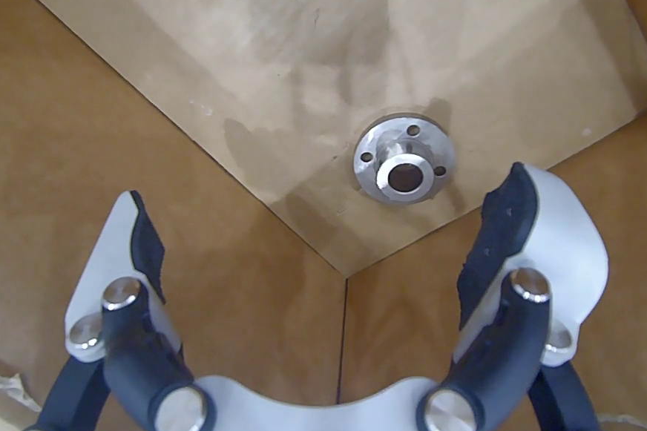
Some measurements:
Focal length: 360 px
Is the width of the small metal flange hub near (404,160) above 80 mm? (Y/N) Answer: N
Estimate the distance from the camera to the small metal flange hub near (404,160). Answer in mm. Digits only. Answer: 180
